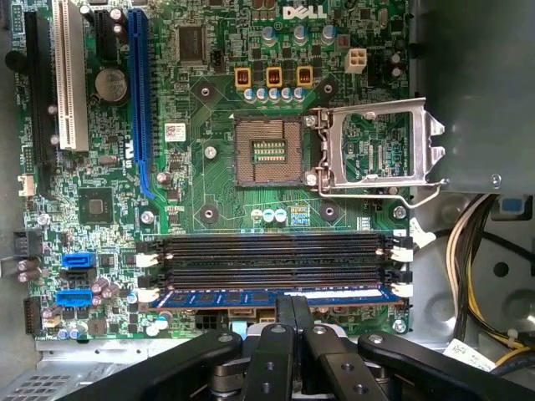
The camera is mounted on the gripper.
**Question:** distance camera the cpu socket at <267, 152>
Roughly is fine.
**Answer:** ~20 centimetres

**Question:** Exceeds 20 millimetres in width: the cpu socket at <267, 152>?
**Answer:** yep

